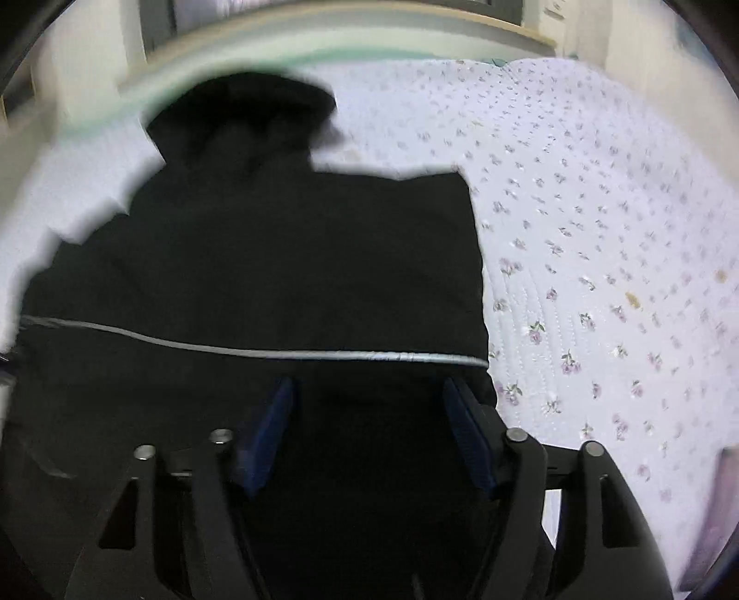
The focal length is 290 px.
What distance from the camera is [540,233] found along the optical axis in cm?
27.9

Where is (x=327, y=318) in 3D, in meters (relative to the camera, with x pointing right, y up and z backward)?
(-0.023, -0.007, -0.161)

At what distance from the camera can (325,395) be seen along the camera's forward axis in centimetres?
13.7

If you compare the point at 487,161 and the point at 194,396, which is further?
the point at 487,161

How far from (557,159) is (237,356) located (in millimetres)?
530

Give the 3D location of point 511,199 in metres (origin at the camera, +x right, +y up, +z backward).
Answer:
(0.184, 0.138, -0.313)

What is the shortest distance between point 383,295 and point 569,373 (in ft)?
0.572

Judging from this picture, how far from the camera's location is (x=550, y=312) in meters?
0.223

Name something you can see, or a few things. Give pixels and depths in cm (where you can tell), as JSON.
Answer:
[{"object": "bed", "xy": [600, 231], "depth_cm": 27.7}, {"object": "jacket", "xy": [277, 258]}]

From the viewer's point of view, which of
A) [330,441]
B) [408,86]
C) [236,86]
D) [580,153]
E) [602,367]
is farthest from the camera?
[408,86]

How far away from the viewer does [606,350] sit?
0.196m

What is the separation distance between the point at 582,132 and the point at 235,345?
2.143 ft

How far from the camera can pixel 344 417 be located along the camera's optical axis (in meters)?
0.131

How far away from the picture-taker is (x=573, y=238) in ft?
0.897

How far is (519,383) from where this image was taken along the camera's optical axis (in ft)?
0.630

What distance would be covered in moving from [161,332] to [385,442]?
0.547 feet

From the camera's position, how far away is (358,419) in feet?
0.426

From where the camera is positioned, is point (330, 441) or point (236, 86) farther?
point (236, 86)
